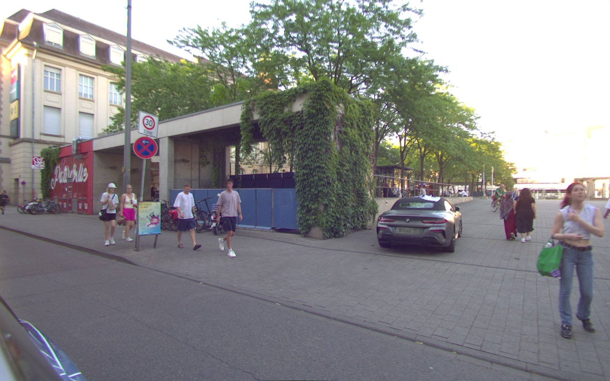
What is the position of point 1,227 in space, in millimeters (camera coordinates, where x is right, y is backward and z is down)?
(-13971, -14828, 1746)

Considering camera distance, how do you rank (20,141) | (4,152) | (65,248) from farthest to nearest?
(4,152) → (20,141) → (65,248)

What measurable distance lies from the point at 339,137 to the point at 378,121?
4.29 m

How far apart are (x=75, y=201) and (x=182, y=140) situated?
1338 centimetres

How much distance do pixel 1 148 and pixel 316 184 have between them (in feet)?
147

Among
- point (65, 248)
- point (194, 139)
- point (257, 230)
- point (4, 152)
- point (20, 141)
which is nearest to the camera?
point (65, 248)

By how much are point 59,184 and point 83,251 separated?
21155 mm

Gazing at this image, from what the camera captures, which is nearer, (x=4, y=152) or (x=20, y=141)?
(x=20, y=141)

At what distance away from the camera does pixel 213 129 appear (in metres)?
13.8

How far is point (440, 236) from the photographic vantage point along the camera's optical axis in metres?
7.34

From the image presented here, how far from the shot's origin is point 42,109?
35.6 m

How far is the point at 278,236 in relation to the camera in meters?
10.9

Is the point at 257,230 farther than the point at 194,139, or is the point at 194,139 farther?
the point at 194,139

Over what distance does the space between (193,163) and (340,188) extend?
10098 mm

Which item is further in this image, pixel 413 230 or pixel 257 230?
pixel 257 230

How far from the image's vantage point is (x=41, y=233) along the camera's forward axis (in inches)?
492

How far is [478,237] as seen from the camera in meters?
10.3

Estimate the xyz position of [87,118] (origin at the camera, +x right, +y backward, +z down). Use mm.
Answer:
(-26469, -39405, -8519)

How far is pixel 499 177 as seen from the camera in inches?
2397

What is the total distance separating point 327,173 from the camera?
10.1m

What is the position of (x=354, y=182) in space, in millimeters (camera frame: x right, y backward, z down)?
(2011, -11685, -262)

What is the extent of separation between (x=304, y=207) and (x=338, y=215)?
1.17m

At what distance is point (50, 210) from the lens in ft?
77.5
